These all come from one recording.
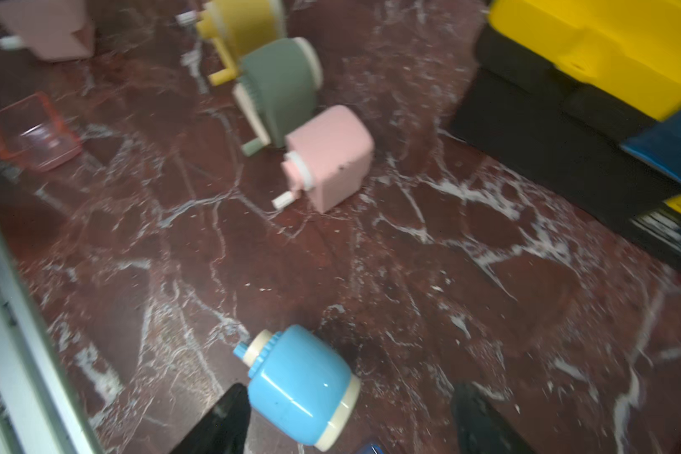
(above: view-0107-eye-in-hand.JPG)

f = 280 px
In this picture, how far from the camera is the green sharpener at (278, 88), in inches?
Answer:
10.2 in
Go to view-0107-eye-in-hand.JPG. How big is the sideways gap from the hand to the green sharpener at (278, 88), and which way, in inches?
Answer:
left: 2.7 in
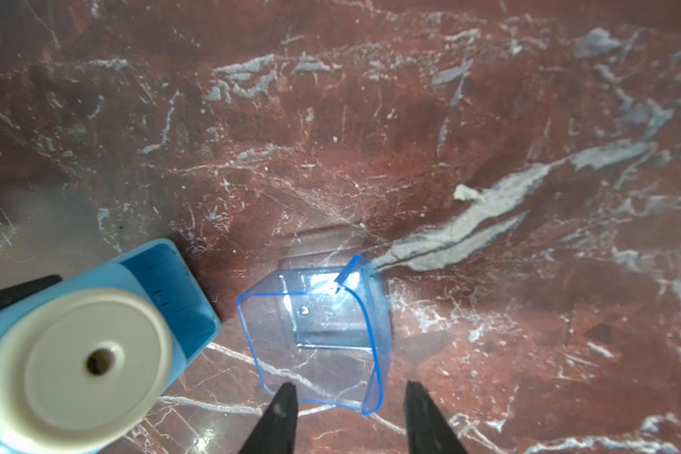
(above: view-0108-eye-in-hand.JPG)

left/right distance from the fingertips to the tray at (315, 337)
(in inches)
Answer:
left: 0.7 in
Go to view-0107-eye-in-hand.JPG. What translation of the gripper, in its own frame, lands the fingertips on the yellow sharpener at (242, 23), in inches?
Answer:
left: 4.4 in / up: 5.5 in / forward: 11.1 in
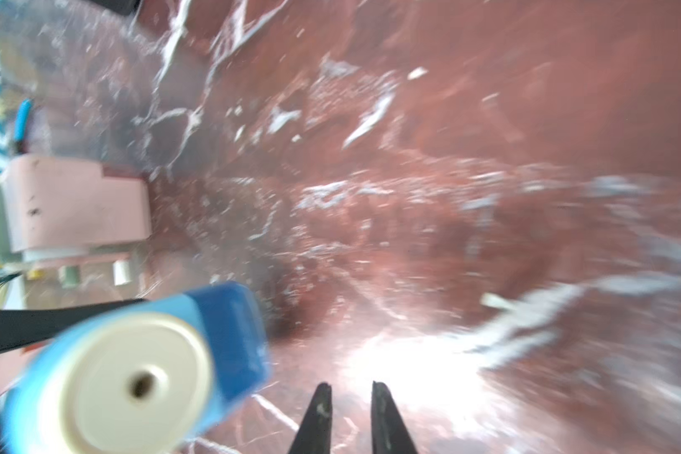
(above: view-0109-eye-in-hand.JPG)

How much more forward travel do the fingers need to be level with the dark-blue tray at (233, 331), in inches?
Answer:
1.7 in
